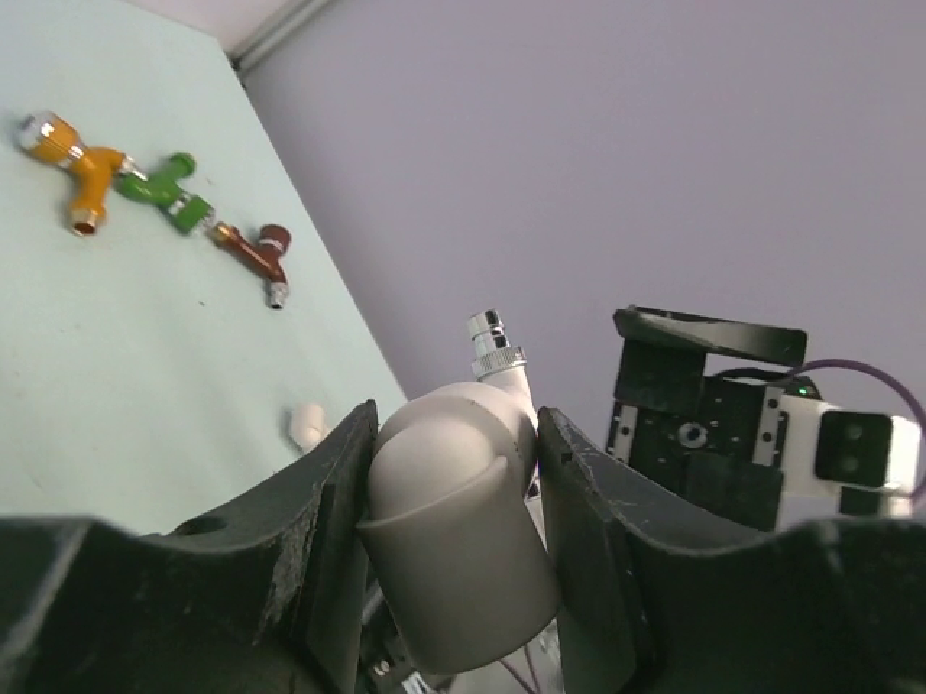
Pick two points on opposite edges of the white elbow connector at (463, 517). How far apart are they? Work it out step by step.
Actual span ≈ 3.4 cm
Endpoints: (359, 531), (526, 509)
Apparent span = √((526 - 359)² + (531 - 509)²) = 168 px
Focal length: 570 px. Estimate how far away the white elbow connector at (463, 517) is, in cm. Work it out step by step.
Depth = focal length × actual span / apparent span = 570 × 3.4 / 168 = 11.5 cm
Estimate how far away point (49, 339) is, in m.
0.427
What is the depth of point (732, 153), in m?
0.709
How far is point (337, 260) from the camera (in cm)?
89.3
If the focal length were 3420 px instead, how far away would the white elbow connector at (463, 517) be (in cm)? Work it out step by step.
Depth = focal length × actual span / apparent span = 3420 × 3.4 / 168 = 69.2 cm
